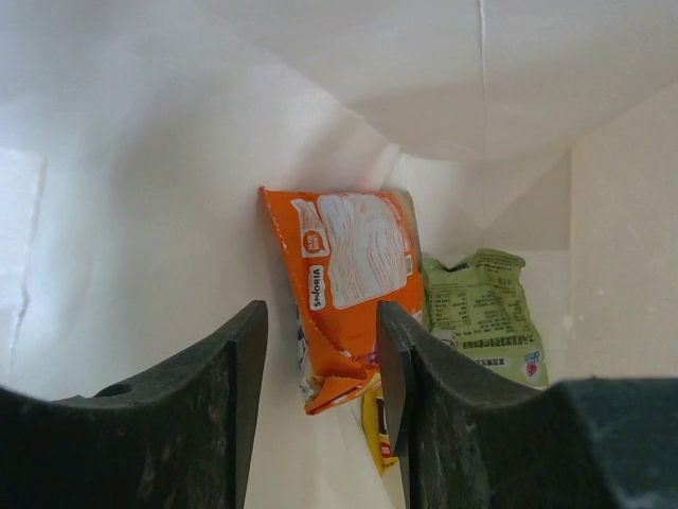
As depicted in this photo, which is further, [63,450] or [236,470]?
[236,470]

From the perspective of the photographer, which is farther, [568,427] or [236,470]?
[236,470]

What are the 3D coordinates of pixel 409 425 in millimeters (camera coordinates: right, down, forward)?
(14, 35, 86)

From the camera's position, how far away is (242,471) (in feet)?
0.341

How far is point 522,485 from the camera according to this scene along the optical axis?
0.139 ft

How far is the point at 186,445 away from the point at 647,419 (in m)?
0.061

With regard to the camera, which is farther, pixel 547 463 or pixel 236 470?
pixel 236 470

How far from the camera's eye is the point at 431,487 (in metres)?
0.072

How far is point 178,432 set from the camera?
62 mm

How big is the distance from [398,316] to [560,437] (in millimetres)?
87

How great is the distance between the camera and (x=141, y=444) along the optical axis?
0.051 meters

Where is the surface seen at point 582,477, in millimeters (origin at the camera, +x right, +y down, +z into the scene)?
(19, 17, 32)

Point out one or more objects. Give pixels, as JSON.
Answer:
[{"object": "orange packet", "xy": [350, 270]}, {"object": "yellow candy pack", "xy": [373, 424]}, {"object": "green packet", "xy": [483, 313]}]

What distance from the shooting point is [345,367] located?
20.7cm

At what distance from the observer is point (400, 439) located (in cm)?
9.6

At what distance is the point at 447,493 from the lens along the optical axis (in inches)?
2.62

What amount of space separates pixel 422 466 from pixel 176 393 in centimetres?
4.5
